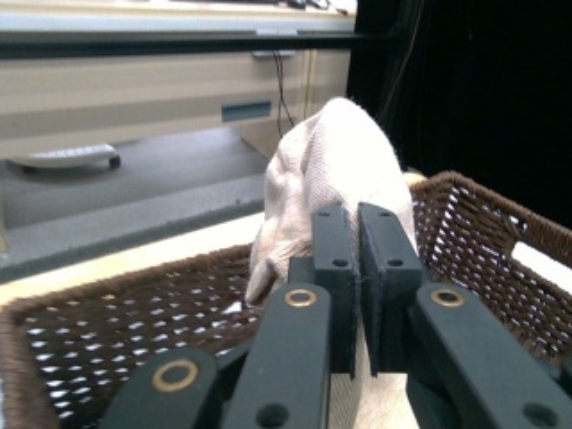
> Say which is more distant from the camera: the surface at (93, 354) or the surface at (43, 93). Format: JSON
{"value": "surface at (43, 93)"}
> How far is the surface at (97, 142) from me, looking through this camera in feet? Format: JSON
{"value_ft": 4}
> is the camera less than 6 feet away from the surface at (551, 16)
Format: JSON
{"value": true}
